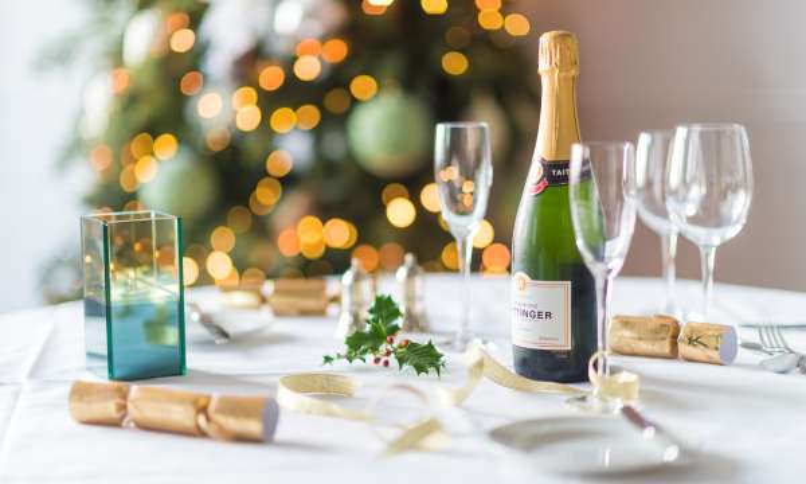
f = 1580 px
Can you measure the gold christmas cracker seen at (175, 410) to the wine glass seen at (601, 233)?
37 centimetres
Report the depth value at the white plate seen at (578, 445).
122 centimetres
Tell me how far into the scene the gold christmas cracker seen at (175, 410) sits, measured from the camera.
127 centimetres
